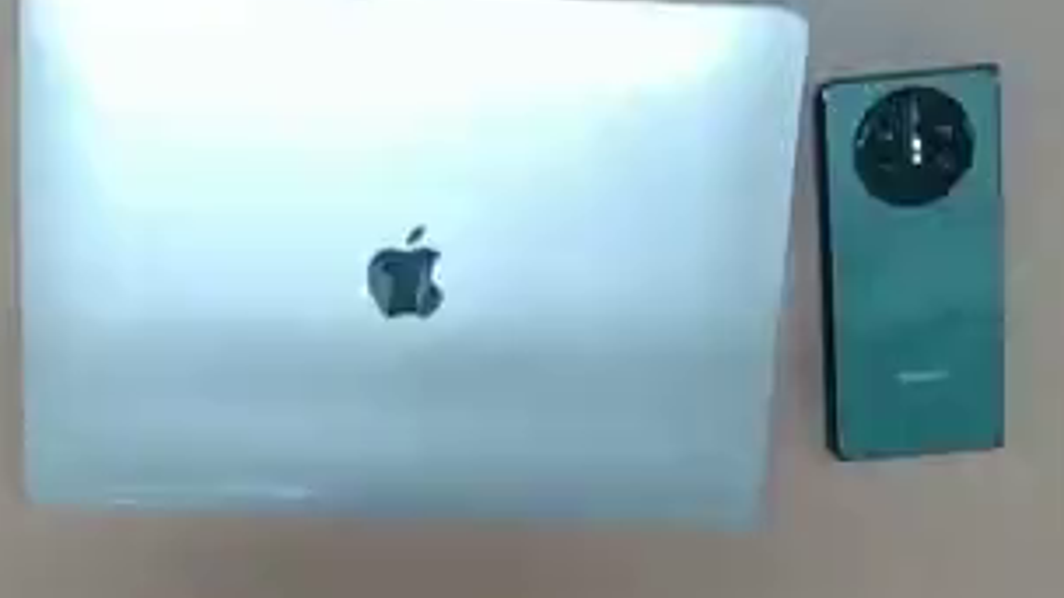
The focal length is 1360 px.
If the image were flipped left-to-right, on which side of the phone would the laptop be, left or right? Answer: right
If the phone swapped spots with whatever lies at the centre of the frame, would the phone head left or right? Answer: left
When packing a bag, which of the phone or the laptop is the bulkier item to fit in? Answer: the laptop
Could a hand that only just wraps around the laptop manage to wrap around the phone? Answer: yes
